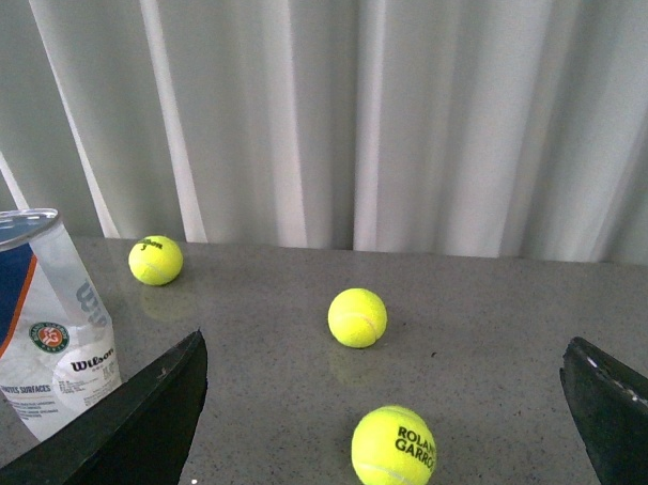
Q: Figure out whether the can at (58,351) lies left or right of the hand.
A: Left, judging by the image.
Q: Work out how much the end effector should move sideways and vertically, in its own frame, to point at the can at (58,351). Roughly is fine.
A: It's 0.21 m to the left and 0.14 m down.
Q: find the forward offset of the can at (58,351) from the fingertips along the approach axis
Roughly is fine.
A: Something like 0.15 m.
